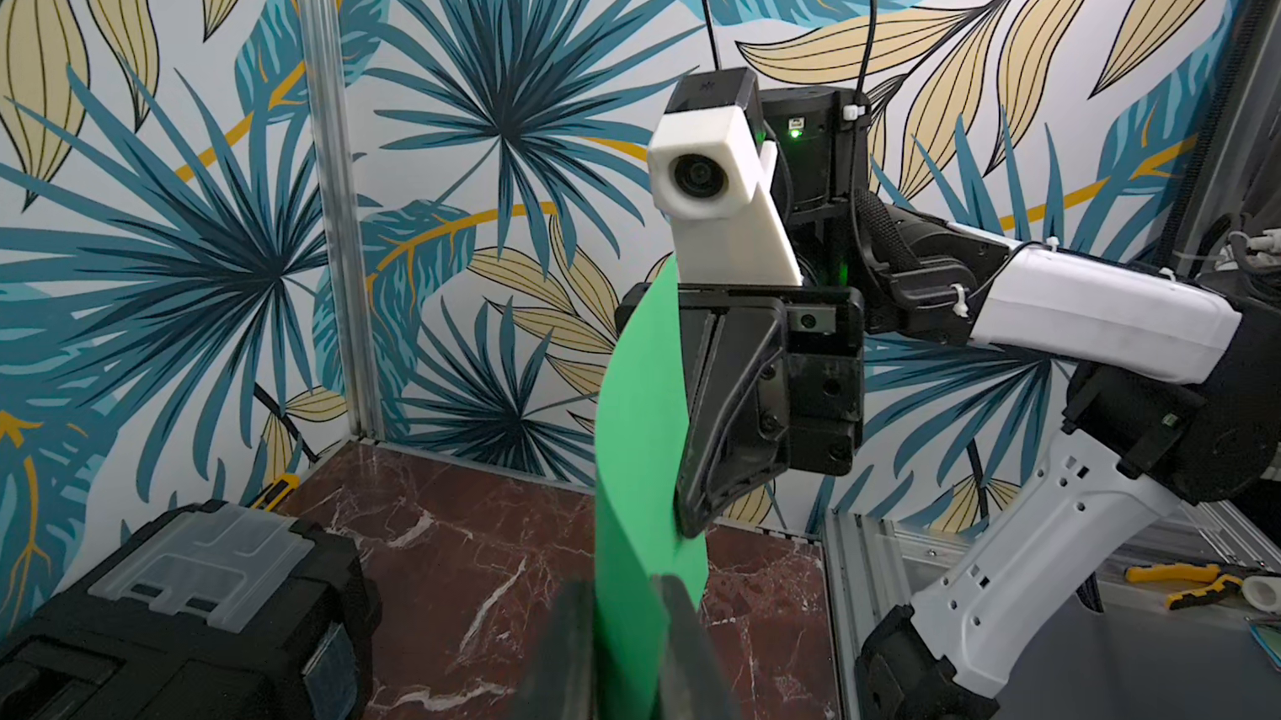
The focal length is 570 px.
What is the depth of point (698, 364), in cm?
20.6
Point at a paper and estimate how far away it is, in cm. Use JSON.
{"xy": [638, 628], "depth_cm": 7.6}
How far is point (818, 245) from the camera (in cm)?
30.8
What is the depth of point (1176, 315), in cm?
34.5
